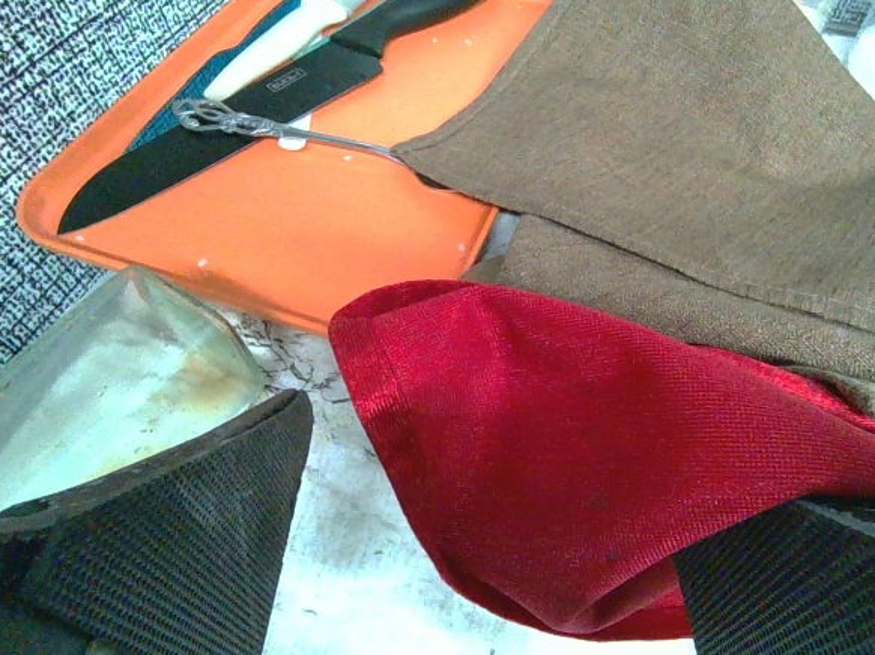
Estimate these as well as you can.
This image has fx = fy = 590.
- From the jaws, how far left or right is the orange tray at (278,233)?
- With respect to the gripper tips, the lateral displacement of the orange tray is 90 mm left.
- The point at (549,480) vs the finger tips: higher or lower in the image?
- In the image, the point at (549,480) appears lower than the finger tips.
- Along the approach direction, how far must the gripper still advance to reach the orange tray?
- The approach depth from the fingertips to the orange tray is about 134 mm.
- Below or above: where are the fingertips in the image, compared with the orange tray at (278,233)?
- The fingertips appear below the orange tray at (278,233) in the image.
